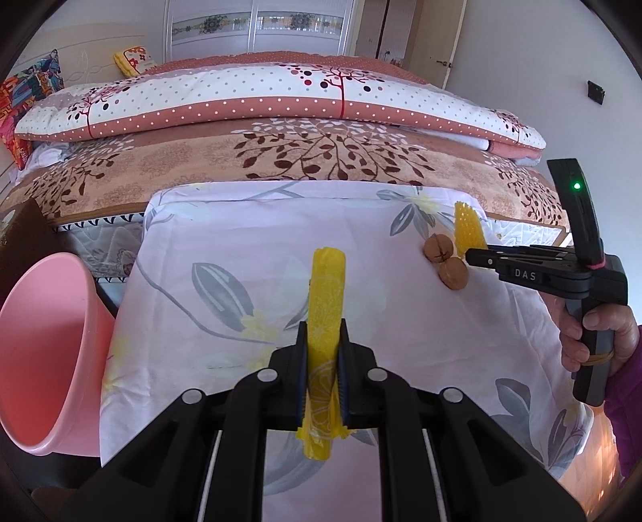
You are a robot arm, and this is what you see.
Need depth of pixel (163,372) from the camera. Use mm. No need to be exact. about 151 millimeters
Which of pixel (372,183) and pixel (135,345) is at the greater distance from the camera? pixel (372,183)
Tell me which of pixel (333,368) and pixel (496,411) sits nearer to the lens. pixel (333,368)
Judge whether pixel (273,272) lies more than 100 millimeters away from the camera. yes
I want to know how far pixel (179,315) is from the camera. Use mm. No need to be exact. about 186 millimeters
